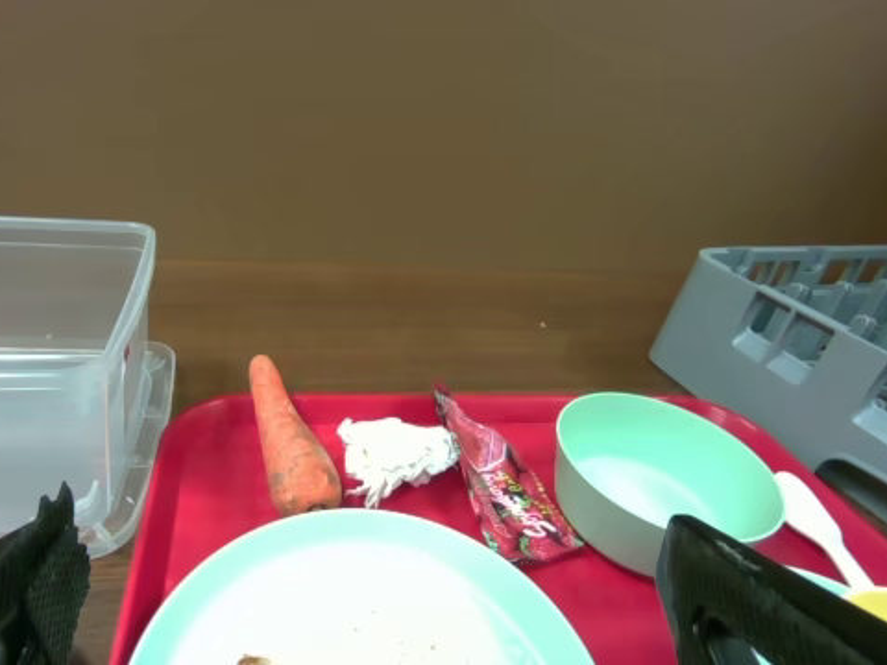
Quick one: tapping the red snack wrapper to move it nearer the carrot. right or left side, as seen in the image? Right.
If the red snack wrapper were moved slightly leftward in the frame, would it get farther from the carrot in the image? No.
